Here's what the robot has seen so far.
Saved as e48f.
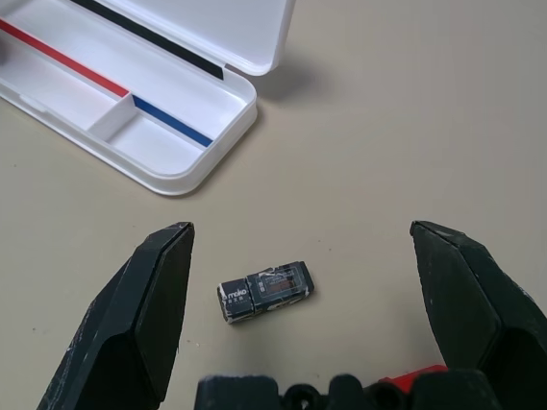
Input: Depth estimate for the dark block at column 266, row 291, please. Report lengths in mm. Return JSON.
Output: {"value_mm": 173}
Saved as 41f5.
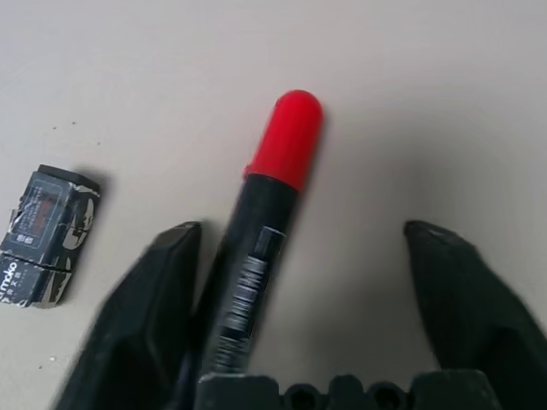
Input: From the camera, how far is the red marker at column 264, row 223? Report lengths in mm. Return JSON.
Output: {"value_mm": 115}
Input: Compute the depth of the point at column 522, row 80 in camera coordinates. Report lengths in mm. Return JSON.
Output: {"value_mm": 139}
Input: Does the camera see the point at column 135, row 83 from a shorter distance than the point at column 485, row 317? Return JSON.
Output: {"value": false}
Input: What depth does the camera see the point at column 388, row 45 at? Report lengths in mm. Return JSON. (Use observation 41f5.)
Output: {"value_mm": 146}
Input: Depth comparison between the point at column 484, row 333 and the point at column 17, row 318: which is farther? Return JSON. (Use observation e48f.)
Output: {"value": "point at column 17, row 318"}
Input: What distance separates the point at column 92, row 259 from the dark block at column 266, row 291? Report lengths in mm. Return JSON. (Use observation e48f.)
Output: {"value_mm": 86}
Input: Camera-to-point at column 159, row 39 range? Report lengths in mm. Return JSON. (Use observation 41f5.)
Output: {"value_mm": 152}
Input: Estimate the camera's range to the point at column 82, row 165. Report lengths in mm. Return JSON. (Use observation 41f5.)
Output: {"value_mm": 140}
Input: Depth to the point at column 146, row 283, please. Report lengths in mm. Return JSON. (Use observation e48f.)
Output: {"value_mm": 85}
